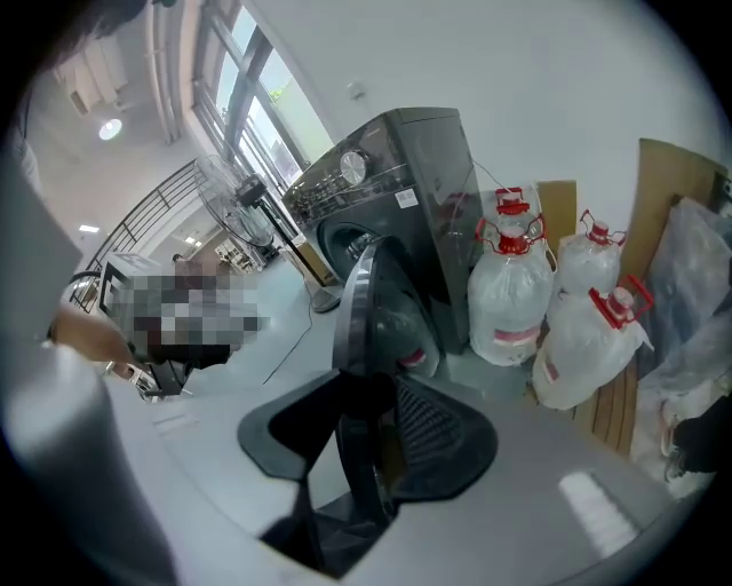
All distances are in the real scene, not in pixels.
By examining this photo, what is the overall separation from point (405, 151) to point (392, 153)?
0.073 ft

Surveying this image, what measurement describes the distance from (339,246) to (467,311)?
1.846 ft

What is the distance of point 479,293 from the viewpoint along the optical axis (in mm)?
423

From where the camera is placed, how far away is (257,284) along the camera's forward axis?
3218 millimetres

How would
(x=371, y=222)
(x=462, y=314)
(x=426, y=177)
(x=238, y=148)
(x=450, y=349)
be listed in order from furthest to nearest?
(x=238, y=148) > (x=450, y=349) > (x=462, y=314) > (x=371, y=222) > (x=426, y=177)

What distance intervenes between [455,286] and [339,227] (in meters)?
0.381

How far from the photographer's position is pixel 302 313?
157.2 cm

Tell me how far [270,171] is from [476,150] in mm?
2931

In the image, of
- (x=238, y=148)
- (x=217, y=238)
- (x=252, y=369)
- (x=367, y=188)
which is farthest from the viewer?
(x=217, y=238)

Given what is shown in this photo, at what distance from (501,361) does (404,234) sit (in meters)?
0.600

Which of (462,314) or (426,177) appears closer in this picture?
(426,177)

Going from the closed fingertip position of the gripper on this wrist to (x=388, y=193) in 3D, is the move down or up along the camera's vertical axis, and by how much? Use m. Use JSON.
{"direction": "up", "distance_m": 0.240}

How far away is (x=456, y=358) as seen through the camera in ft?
2.204

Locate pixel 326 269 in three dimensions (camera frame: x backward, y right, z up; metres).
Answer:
(-1.665, -0.422, 0.185)

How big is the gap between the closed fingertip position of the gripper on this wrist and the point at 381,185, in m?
0.327

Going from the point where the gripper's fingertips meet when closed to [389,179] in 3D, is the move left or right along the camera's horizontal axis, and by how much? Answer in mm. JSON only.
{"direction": "right", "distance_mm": 45}

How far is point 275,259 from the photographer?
13.300 feet

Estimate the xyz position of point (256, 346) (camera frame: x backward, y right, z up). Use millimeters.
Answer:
(-1566, -1176, -606)

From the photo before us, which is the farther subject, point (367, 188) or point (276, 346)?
point (276, 346)

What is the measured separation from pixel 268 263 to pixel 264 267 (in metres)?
0.156

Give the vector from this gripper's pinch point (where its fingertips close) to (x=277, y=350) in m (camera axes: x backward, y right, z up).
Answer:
(-1.234, -0.789, -0.488)

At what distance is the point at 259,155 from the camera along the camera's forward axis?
2.052 m

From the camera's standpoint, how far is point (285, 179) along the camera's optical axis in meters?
2.193

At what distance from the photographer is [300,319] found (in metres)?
1.508

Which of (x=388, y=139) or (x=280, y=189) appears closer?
(x=388, y=139)

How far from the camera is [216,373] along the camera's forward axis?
5.211 feet

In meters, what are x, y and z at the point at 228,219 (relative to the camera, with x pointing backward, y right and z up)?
(-3.387, -3.485, 1.707)
